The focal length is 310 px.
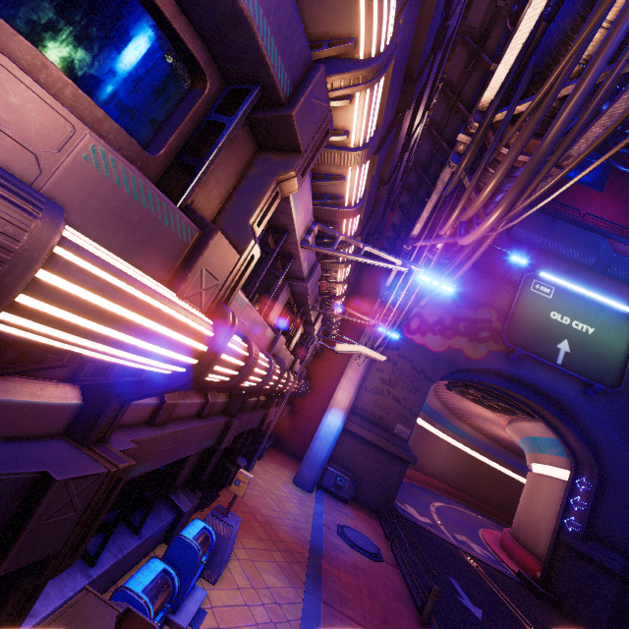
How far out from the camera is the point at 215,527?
7.09 metres

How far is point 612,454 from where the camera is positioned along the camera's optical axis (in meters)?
20.4

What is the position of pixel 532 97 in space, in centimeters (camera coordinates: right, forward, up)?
(375, 541, 373)

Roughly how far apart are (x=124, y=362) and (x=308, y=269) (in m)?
6.11

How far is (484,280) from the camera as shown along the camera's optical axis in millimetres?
22469

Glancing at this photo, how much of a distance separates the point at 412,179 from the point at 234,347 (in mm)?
13609

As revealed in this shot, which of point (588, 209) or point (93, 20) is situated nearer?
point (93, 20)

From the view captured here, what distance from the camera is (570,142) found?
496 centimetres

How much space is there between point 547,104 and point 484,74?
667 cm

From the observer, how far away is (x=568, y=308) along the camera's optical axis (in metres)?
21.1

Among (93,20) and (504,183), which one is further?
(504,183)

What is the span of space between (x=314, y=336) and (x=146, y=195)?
14.2 meters

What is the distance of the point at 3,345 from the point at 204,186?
2253 millimetres

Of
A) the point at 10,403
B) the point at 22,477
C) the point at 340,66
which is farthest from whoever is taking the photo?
the point at 340,66

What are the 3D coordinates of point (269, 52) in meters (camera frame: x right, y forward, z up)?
(-0.42, 2.99, 2.49)

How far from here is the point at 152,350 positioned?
2.58 meters

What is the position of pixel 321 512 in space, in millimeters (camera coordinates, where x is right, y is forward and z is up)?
(330, 14078, -8865)

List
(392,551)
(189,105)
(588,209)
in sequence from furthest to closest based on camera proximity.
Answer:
(588,209) > (392,551) > (189,105)

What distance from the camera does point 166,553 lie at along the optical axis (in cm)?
562

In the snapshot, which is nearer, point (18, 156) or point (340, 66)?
point (18, 156)

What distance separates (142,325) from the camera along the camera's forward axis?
94.3 inches

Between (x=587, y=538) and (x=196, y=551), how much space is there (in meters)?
26.7

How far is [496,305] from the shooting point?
21969 millimetres
